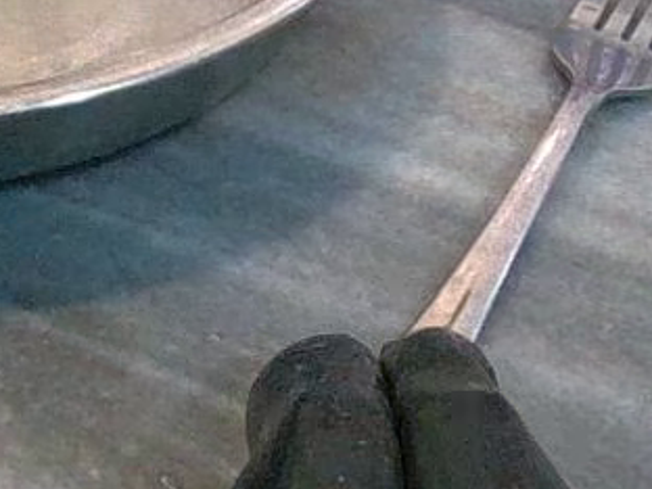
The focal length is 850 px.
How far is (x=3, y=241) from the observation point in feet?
0.404

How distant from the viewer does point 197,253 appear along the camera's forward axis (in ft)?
0.409

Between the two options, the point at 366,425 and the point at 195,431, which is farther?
the point at 195,431

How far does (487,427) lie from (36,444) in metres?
0.058

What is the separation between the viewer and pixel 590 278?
0.128 metres

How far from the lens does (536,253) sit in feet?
0.427

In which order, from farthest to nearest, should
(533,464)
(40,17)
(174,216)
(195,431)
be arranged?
(40,17) > (174,216) > (195,431) > (533,464)

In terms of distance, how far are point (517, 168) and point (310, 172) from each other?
1.34 inches

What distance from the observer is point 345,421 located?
0.259ft

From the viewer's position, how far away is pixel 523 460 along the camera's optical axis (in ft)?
0.244

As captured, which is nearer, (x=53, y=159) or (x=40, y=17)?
(x=53, y=159)

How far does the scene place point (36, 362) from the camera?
0.111m

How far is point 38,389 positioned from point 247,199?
0.043m

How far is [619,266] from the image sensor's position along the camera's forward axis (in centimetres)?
13.0

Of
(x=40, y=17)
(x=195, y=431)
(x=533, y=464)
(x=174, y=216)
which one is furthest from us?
(x=40, y=17)

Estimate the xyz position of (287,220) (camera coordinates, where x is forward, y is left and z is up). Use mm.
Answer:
(130, 6, 4)

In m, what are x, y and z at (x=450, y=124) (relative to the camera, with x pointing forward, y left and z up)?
(0.147, -0.021, 0.020)

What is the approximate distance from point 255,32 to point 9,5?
70 millimetres

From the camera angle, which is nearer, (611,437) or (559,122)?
(611,437)

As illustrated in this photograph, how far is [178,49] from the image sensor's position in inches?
4.23

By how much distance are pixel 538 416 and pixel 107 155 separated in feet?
0.251

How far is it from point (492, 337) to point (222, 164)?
5.0 centimetres

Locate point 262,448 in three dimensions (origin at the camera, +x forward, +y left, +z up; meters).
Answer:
(0.084, 0.007, -0.021)
